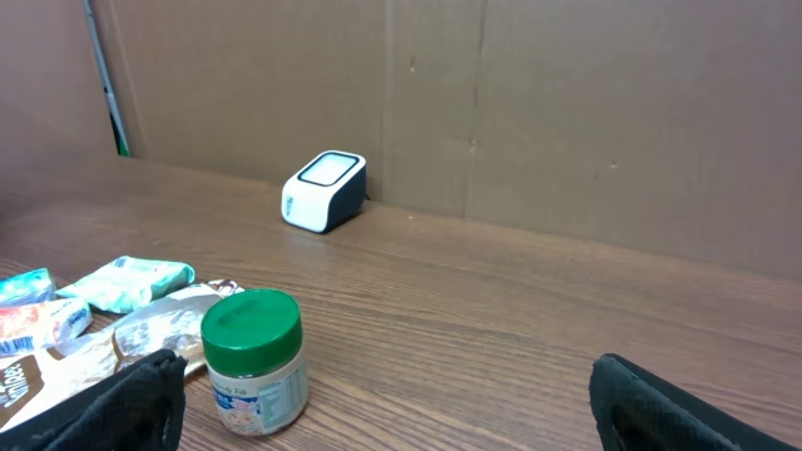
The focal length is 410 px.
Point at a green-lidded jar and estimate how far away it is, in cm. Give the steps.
Position in the image: (252, 331)
Edges: (209, 371), (304, 353)
Span in the image = sqrt((304 - 209)**2 + (371 - 353)**2) = 97 px
Real span ~ 6.1 cm
Distance = focal length * real span / span in the image = 410 * 6.1 / 97 = 25.8 cm
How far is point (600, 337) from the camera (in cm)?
39.2
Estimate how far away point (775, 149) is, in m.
0.461
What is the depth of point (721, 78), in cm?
45.7
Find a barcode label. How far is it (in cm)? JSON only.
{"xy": [18, 345], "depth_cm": 33.7}
